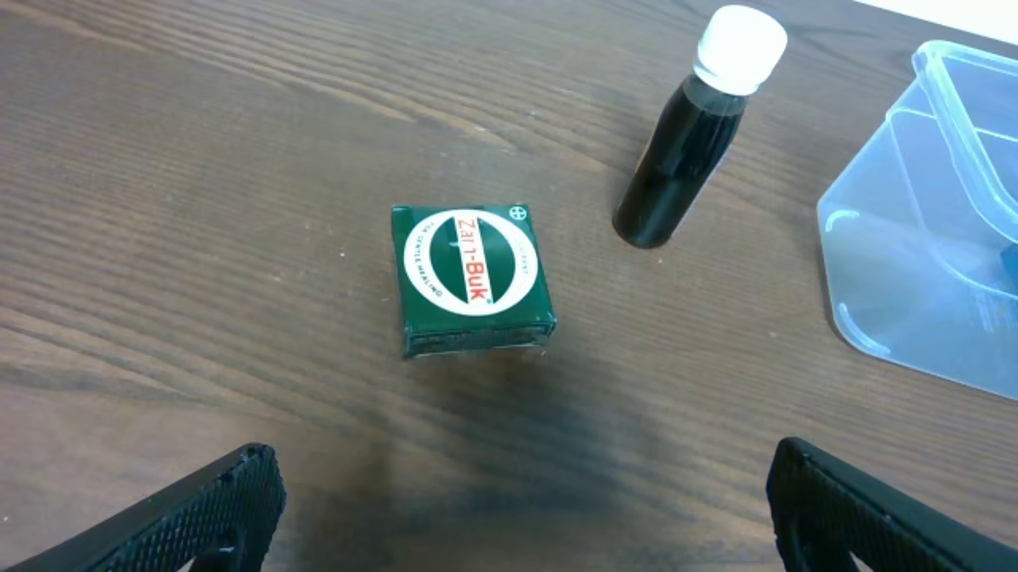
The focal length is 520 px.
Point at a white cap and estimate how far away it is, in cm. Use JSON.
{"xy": [743, 40], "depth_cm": 19.4}
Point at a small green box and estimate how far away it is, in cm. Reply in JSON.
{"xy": [474, 299], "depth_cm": 20.6}
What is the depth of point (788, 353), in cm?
25.0
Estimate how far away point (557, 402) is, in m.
0.216
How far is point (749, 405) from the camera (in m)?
0.231
